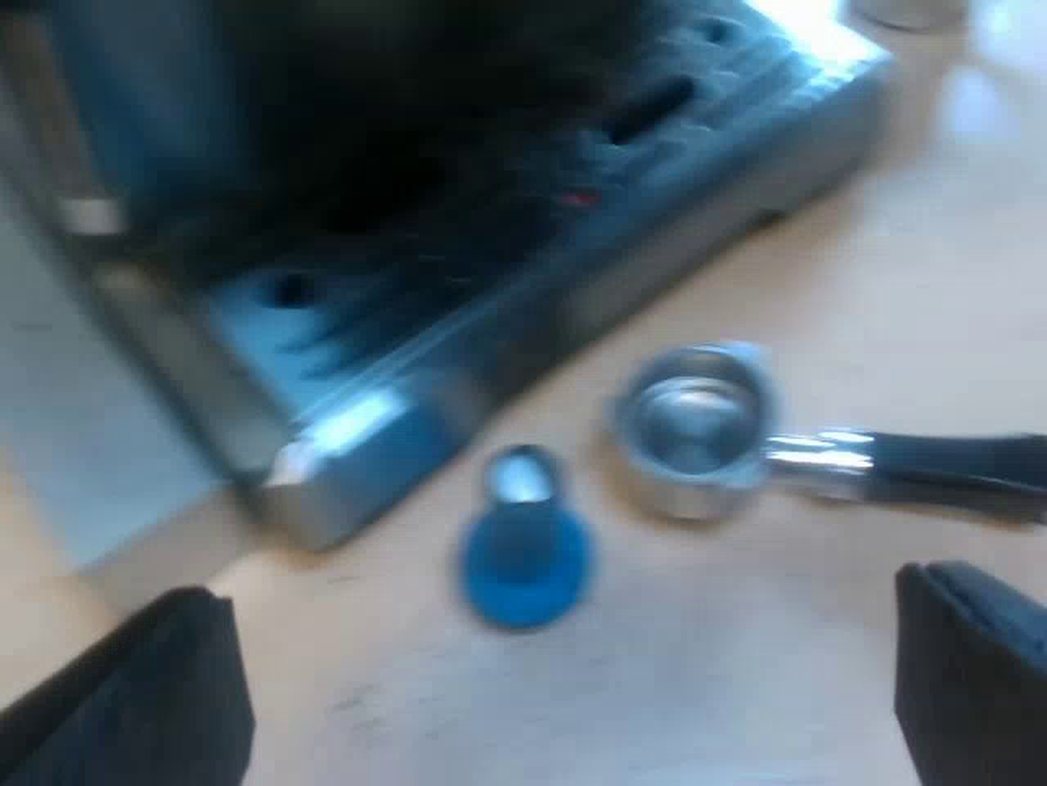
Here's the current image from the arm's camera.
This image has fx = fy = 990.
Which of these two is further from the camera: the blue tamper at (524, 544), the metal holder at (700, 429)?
The metal holder
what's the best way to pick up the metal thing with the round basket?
grip it by its handle
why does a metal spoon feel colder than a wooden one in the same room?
metal conducts heat away from your hand faster than wood does.
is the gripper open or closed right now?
it's open, with its two fingers spread wide apart.
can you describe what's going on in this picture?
it's a blurry view of a light tabletop with a big metal machine that has a slotted tray. a few smaller items sit in front of it, and dark gripper fingers show at the bottom corners.
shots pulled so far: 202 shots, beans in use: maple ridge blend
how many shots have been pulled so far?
202 shots
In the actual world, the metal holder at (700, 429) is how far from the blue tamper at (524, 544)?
About 10 cm
